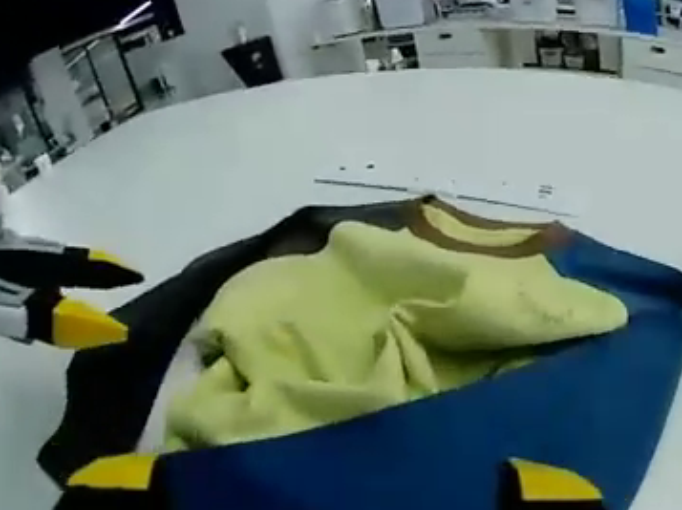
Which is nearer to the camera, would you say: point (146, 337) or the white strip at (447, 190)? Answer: point (146, 337)
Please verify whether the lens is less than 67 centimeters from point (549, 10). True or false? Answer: False
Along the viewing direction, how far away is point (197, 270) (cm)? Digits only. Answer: 32.8
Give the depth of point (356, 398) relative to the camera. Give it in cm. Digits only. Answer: 15.5
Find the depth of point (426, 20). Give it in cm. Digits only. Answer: 201.8
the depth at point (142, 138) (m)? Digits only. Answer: 1.085
